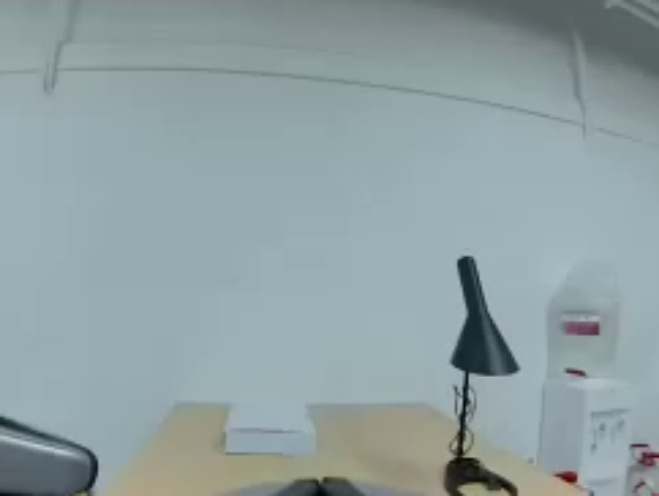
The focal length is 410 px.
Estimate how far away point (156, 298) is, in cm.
154.9
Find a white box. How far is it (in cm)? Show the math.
Pixel: (257, 429)
Edge pixels: (227, 430), (314, 430)
Span in pixels = 314 - 227 = 87 px
True span ~ 23.0 cm
Depth = focal length * true span / span in pixels = 410 * 23.0 / 87 = 108.4 cm
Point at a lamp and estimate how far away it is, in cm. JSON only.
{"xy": [480, 352], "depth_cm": 80.0}
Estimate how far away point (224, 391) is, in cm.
157.2
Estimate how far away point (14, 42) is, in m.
1.48
